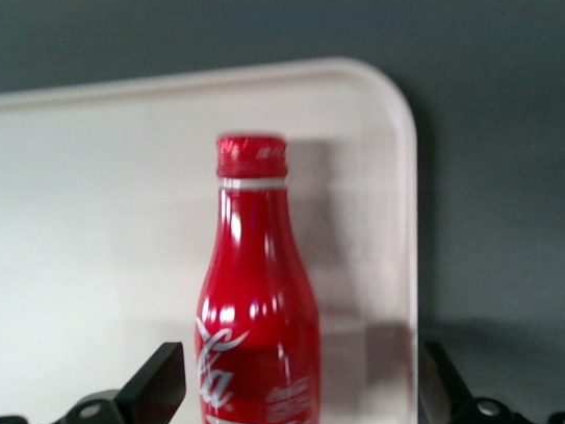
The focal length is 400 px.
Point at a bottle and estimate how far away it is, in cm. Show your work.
Position in the image: (257, 315)
Endpoints: (200, 298), (314, 298)
Span in pixels = 314 - 200 = 114 px
True span ≈ 4.7 cm
Distance = focal length * true span / span in pixels = 400 * 4.7 / 114 = 16.5 cm
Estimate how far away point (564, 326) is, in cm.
17.0
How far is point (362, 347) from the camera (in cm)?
19.3
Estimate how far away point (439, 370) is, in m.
0.115
